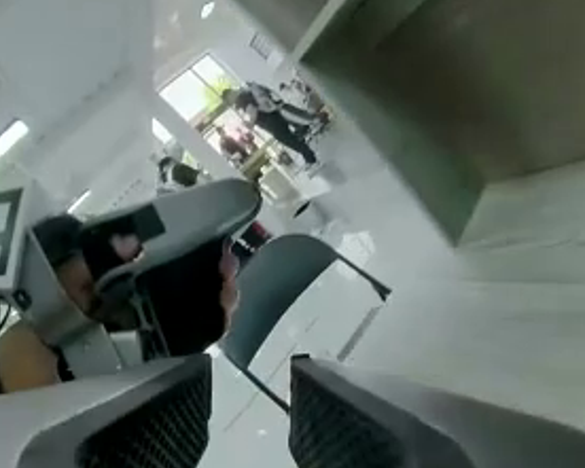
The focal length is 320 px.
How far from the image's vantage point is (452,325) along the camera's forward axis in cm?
35.0

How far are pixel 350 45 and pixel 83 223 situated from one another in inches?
15.37

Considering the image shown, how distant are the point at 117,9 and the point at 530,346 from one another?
10.598 ft

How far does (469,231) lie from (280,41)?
36.2cm

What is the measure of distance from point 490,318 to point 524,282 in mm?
52

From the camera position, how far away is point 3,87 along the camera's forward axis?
1716 millimetres

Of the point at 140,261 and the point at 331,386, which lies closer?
the point at 331,386

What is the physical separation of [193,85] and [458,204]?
12.081 feet

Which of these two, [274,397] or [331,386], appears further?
[274,397]

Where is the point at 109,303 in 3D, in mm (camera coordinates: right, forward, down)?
(-103, 164, 42)

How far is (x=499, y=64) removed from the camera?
0.32 meters

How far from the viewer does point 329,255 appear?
0.97m

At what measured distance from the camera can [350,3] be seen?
281 millimetres

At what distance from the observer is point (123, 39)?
8.307 ft

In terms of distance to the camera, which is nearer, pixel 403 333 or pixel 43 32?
pixel 403 333

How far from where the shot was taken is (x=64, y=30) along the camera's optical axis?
5.938 ft

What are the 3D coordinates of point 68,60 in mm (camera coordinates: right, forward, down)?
(-1957, 2146, -1510)

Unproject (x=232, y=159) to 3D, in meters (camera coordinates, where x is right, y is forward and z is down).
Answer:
(-0.719, 3.698, -0.886)

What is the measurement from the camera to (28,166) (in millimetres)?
2656

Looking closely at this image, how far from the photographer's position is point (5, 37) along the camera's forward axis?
4.516ft

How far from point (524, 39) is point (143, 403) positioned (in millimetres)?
443

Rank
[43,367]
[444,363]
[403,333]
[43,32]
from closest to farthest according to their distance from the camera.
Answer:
[43,367] → [444,363] → [403,333] → [43,32]

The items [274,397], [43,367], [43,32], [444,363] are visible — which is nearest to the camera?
[43,367]
